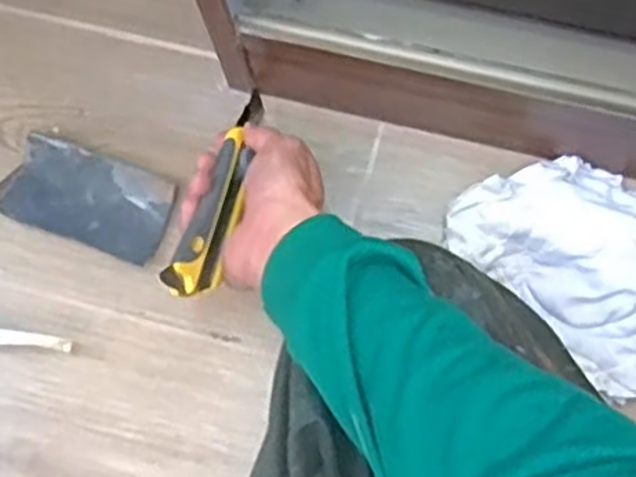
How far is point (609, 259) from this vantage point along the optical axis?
55.9 centimetres

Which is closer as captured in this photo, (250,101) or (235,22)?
(235,22)

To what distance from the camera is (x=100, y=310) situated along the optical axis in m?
0.599

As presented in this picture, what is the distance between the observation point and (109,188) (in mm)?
612

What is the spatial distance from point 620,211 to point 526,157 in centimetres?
7.1

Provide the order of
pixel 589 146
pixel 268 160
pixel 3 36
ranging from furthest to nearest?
pixel 3 36
pixel 589 146
pixel 268 160

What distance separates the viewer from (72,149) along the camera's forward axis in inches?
24.23

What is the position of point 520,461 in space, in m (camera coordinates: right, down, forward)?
(0.078, 0.084, 0.339)

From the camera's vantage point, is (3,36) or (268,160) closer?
(268,160)

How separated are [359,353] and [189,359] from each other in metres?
0.210

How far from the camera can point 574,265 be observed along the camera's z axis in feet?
1.856

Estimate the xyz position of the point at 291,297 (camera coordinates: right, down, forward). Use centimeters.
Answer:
(-1.3, 2.9, 45.4)

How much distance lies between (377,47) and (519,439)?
0.884 ft

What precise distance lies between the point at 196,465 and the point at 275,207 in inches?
7.57

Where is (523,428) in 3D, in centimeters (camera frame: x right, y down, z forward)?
(8.1, 7.4, 34.8)

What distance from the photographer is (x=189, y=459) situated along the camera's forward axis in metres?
0.574

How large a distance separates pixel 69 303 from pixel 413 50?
29.0cm

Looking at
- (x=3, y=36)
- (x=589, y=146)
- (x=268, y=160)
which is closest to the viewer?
(x=268, y=160)

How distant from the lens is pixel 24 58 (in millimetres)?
648

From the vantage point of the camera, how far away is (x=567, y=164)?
1.916 ft

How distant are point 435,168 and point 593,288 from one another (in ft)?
0.441

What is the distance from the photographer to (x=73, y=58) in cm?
64.6
